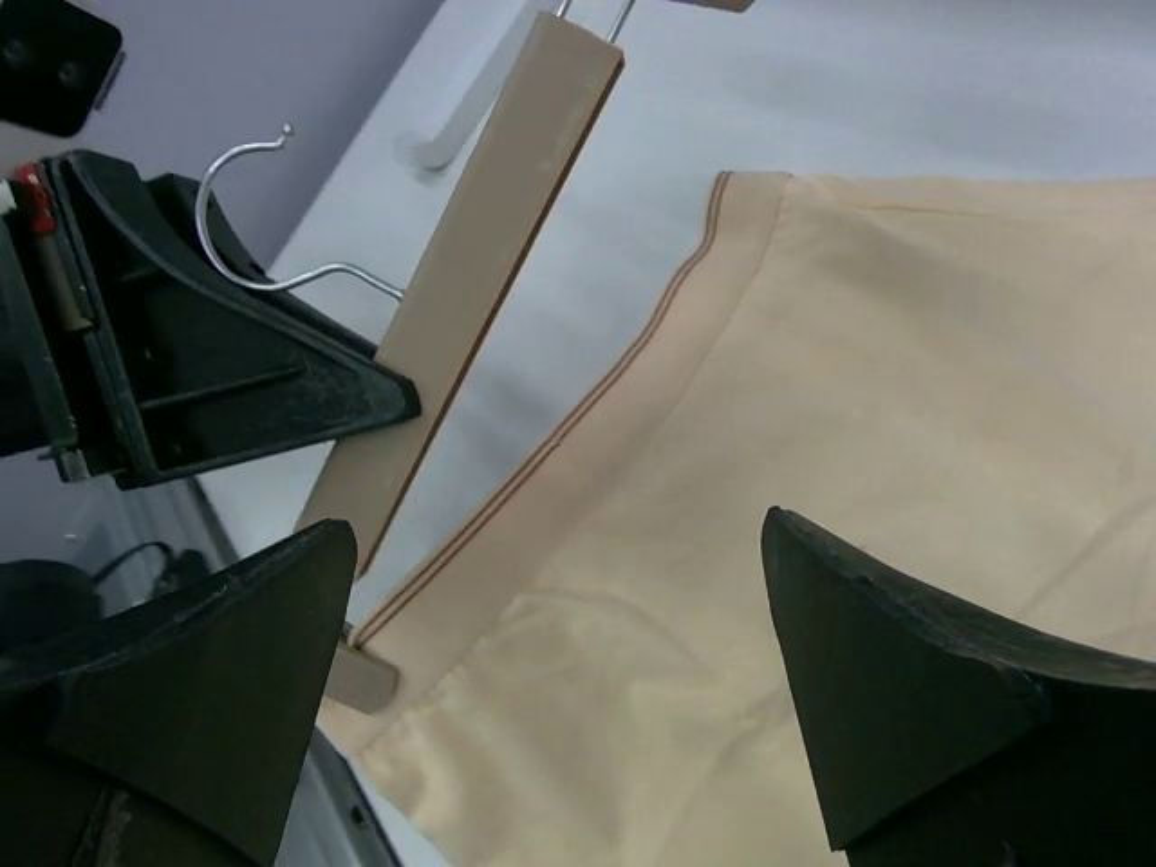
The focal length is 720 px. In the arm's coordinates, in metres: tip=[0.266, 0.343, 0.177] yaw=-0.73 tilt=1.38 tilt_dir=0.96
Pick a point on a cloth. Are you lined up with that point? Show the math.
Cloth: at (831, 378)
Going straight down, the gripper lands at: (794, 645)
Gap right in the image: about 0.033 m
Gap up in the image: about 0.102 m
Image right, in the arm's axes = (cos(yaw), sin(yaw)) = (cos(-0.73), sin(-0.73)) = (0.745, -0.667)
Image up, in the arm's axes = (-sin(yaw), cos(yaw)) = (0.667, 0.745)
Move = gap right * image right + gap up * image up = 0.033 * (0.745, -0.667) + 0.102 * (0.667, 0.745) = (0.093, 0.054) m
New position = tip + move = (0.266, 0.343) + (0.093, 0.054) = (0.359, 0.397) m
Distance to move = sqrt(0.093^2 + 0.054^2) = 0.108 m
Lined up (within 0.02 m)? 0.108 >= 0.02, so no
